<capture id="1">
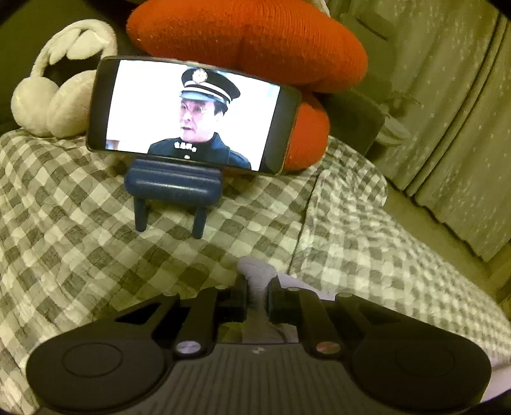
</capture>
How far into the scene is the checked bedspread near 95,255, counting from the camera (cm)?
15.7 cm
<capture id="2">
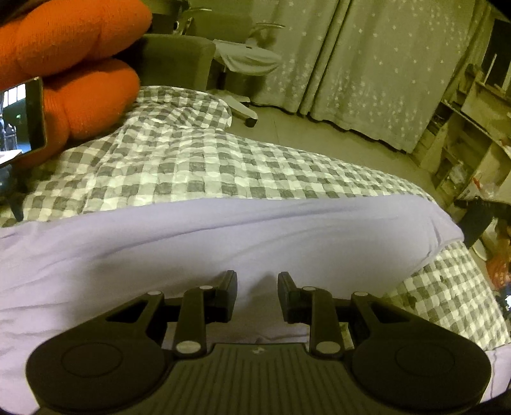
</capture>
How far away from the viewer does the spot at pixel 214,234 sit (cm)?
20.1 cm
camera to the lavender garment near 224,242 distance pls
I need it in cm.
19.8 cm
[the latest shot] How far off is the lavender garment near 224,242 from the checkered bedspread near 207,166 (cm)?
10.1 cm
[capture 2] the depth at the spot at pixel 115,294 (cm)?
14.1 cm
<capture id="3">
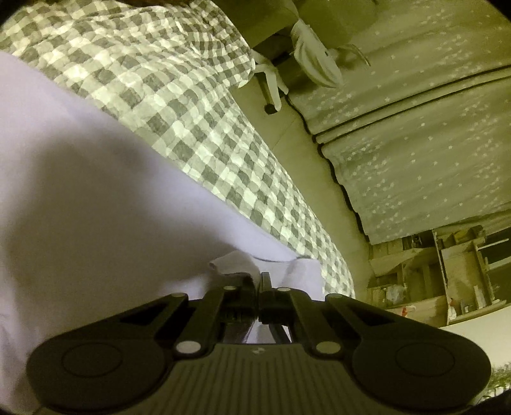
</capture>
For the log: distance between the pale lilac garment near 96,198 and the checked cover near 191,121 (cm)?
12.8 cm
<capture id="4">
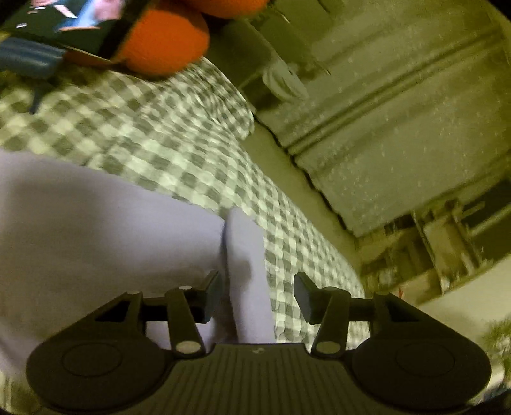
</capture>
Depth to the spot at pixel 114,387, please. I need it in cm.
3.8 cm
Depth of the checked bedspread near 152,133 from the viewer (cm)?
21.2 cm
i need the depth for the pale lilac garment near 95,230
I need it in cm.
13.5 cm
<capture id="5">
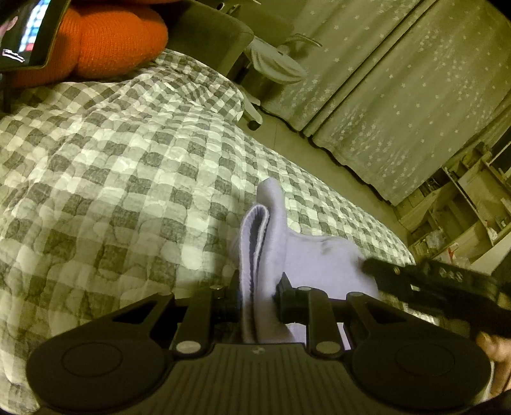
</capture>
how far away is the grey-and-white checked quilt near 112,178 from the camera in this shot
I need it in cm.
14.8 cm
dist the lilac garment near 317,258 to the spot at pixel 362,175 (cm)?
195.2 cm
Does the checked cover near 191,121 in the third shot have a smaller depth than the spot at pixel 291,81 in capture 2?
yep
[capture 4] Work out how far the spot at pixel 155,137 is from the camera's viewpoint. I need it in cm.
21.3 cm
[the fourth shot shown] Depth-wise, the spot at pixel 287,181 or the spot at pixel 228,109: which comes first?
the spot at pixel 228,109
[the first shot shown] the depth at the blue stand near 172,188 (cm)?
16.1 cm
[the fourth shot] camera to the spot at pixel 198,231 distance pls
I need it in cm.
20.5 cm
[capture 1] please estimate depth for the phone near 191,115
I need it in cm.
16.1 cm
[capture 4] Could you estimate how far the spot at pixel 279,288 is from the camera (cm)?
27.8 cm
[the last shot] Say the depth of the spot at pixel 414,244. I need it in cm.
176.7 cm
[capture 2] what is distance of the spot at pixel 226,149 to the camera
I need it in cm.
30.5 cm
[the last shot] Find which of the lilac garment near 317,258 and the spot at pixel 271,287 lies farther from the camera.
the lilac garment near 317,258
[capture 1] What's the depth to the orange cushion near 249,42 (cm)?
18.7 cm
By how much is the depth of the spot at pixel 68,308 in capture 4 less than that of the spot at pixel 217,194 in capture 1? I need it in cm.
7.6 cm
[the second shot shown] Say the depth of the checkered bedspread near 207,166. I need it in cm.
25.6 cm
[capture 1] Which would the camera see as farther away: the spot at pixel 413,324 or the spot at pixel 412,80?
the spot at pixel 412,80
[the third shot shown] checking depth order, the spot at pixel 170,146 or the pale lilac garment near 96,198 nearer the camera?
the pale lilac garment near 96,198
